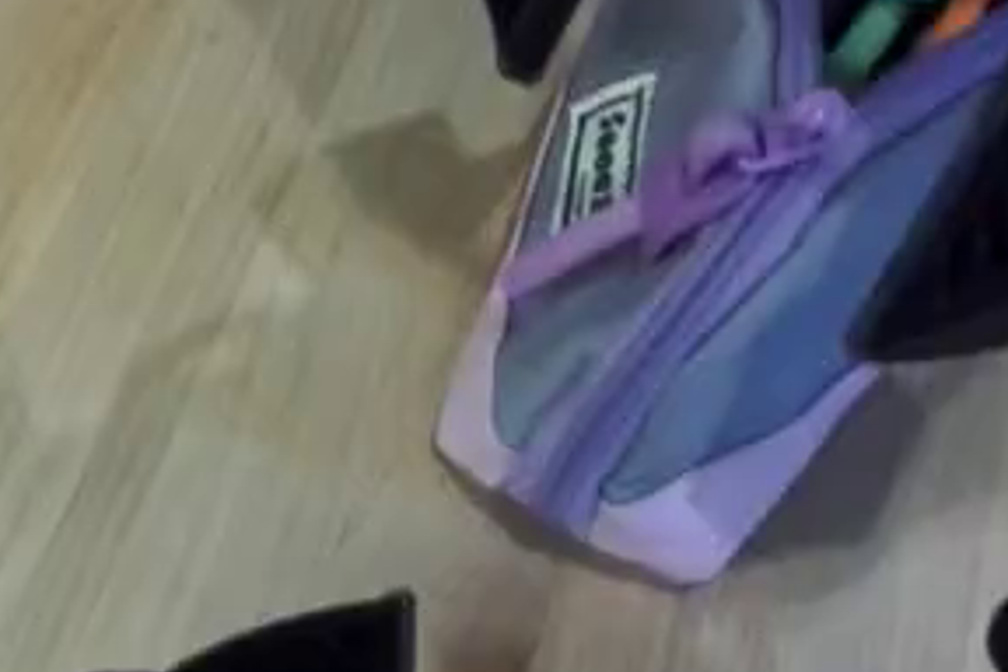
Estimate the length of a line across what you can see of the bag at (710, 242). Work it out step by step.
Real size: about 10.8 cm
Endpoints: (579, 537), (818, 0)
Apparent size = sqrt((818 - 579)^2 + (537 - 0)^2) = 588 px
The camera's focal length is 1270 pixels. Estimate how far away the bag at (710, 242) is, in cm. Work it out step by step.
Depth = focal length * real size / apparent size = 1270 * 10.8 / 588 = 23.3 cm
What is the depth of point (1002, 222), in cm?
17.8
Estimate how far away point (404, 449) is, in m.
0.288
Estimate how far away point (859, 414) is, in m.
0.303
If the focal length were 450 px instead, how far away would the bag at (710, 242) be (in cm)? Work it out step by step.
Depth = focal length * real size / apparent size = 450 * 10.8 / 588 = 8.3 cm
